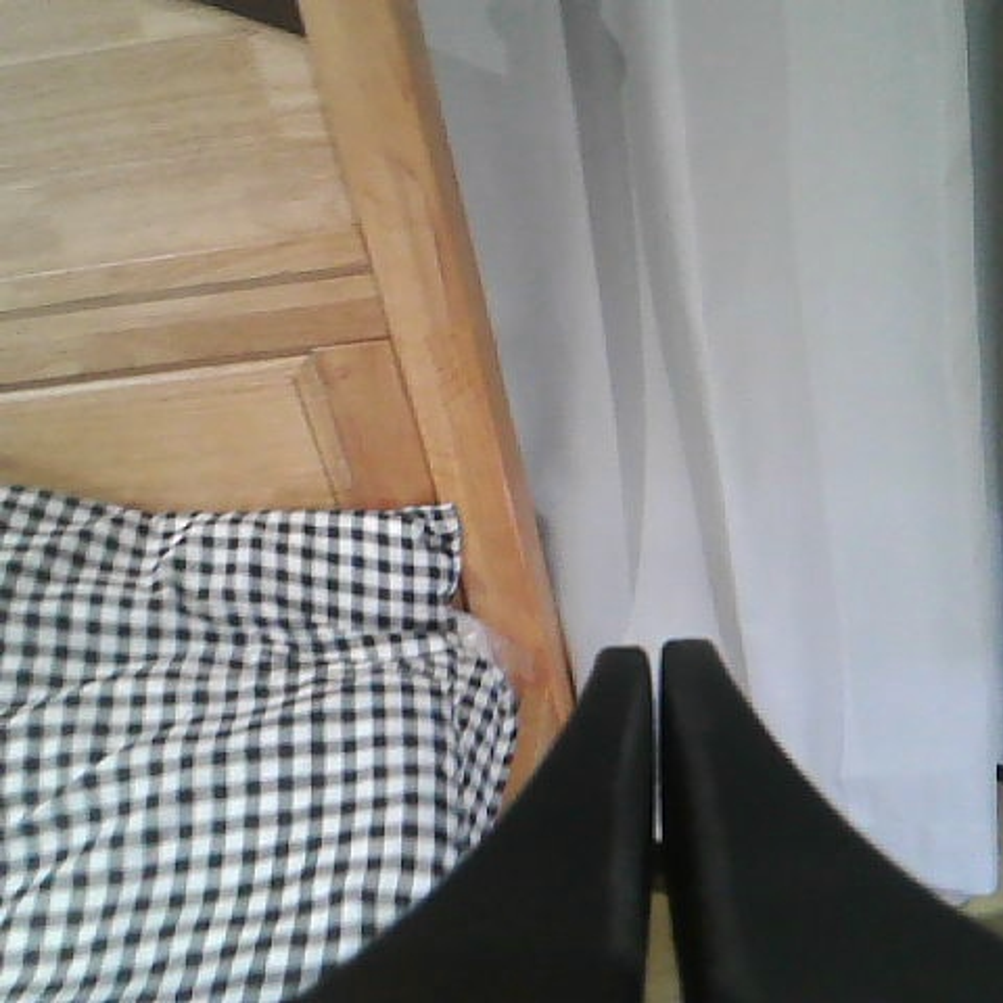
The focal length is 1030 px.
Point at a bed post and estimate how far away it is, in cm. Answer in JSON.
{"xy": [368, 51], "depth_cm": 69.0}
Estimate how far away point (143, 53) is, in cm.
70.1
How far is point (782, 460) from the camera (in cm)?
90.7
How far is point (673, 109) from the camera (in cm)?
76.4
